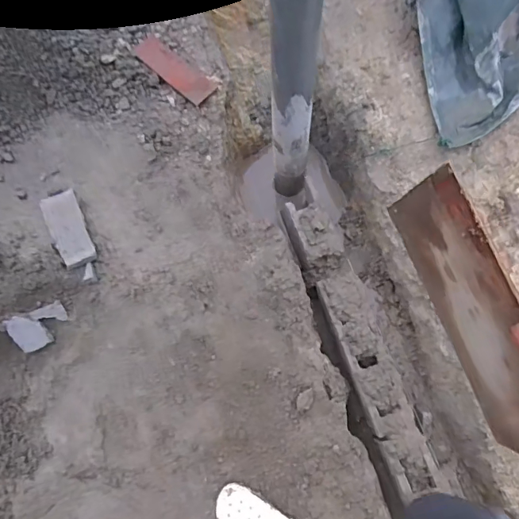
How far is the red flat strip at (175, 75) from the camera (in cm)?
125.6
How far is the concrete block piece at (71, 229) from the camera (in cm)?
115.1
